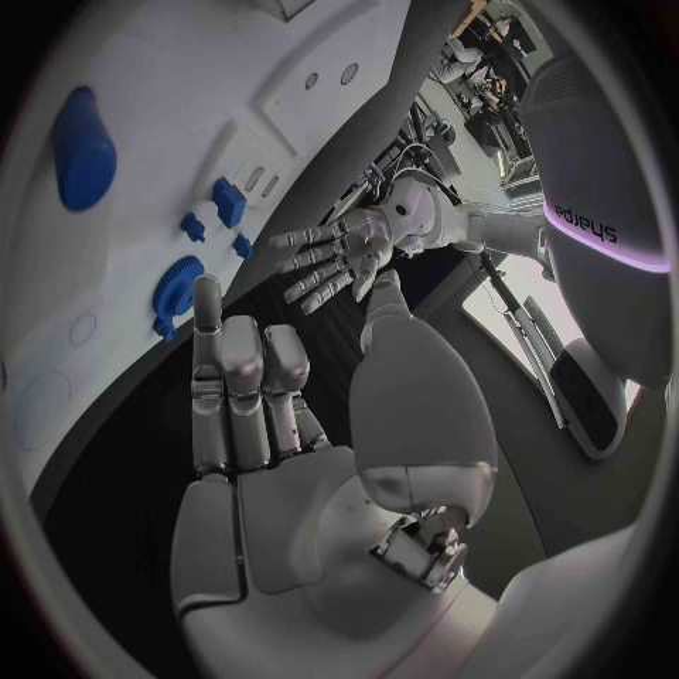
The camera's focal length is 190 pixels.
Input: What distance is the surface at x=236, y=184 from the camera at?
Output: 129 millimeters.
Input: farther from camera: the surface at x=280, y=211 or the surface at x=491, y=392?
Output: The surface at x=491, y=392.
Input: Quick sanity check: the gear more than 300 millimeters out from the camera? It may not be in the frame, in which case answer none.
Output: Nope.
